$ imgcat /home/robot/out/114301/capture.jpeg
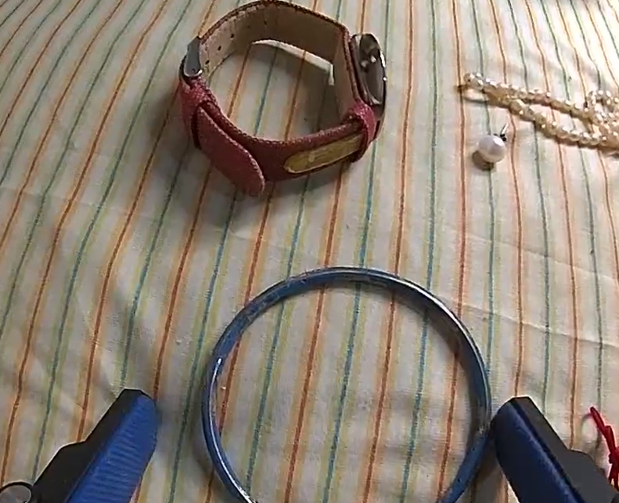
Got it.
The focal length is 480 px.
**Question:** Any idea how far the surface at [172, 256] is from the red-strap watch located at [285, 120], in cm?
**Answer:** 5.3

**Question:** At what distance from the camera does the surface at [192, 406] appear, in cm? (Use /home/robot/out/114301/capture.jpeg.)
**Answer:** 10.8

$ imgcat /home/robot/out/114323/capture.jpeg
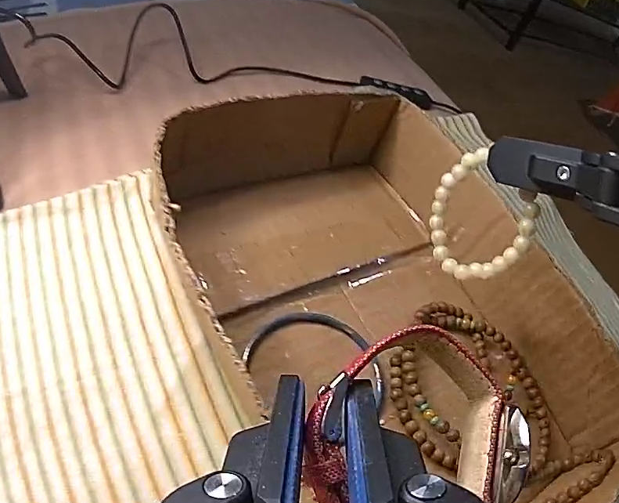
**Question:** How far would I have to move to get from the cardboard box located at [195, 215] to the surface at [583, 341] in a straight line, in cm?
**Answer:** 22.7

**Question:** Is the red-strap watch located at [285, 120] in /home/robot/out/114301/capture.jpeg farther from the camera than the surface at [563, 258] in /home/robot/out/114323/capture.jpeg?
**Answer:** no

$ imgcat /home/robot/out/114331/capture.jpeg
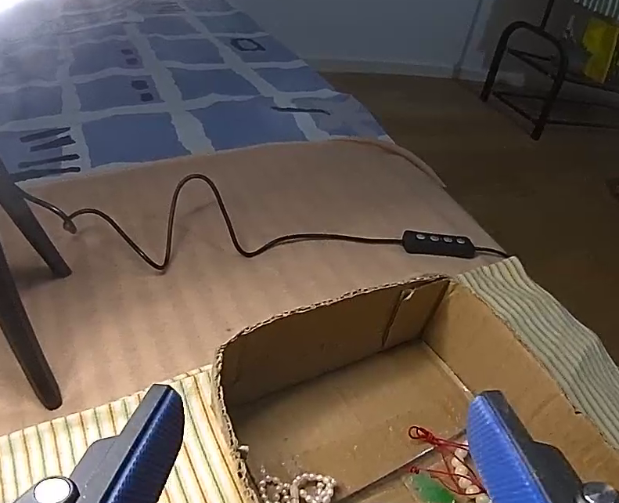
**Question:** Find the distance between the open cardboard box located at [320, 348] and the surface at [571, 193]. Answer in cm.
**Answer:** 136.0

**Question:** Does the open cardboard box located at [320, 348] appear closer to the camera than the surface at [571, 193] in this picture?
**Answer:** yes

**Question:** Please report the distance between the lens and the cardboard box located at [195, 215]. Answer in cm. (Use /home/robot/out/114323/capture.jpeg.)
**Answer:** 26.7

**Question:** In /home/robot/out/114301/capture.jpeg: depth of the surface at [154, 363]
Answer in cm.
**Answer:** 11.1

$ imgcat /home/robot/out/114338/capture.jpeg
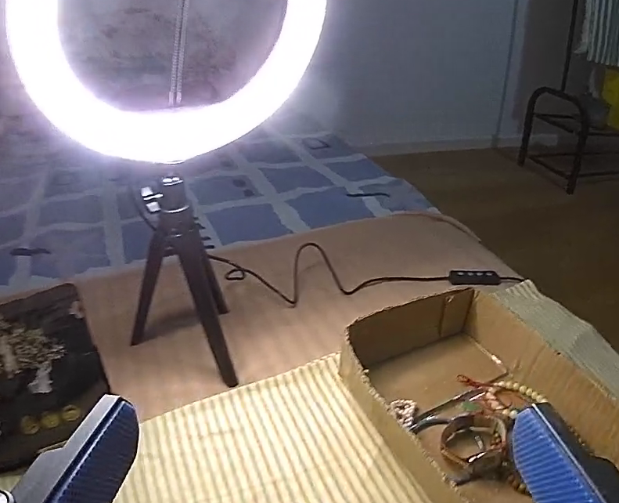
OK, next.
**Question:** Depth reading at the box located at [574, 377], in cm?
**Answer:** 38.1

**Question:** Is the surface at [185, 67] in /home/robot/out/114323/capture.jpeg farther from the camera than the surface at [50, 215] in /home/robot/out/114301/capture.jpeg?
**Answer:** yes

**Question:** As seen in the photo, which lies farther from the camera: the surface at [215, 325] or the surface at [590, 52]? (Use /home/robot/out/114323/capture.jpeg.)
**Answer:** surface at [590, 52]

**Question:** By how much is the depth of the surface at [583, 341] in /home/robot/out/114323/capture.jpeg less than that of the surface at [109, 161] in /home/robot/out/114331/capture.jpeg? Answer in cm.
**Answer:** 25.2

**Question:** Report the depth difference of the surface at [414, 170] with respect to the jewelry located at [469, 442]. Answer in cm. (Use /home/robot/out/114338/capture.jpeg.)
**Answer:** 151.1

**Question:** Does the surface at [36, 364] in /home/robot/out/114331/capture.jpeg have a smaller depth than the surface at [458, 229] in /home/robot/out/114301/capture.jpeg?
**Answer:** no

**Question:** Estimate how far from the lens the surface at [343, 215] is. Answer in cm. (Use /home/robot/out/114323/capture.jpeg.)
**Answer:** 29.7

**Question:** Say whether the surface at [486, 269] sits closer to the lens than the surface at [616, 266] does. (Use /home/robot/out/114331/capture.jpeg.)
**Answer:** yes

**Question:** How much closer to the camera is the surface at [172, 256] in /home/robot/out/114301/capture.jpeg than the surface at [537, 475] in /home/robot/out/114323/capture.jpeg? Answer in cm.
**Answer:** 9.2

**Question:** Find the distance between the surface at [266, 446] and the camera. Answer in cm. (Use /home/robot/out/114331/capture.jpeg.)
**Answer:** 25.3

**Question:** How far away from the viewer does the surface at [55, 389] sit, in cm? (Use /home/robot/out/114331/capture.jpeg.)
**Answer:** 26.1

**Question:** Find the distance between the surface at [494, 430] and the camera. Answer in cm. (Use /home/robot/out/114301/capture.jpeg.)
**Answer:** 10.8

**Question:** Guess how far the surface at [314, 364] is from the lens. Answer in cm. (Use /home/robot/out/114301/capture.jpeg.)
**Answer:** 11.5

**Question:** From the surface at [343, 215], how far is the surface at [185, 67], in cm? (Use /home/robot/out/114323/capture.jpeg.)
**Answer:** 19.6

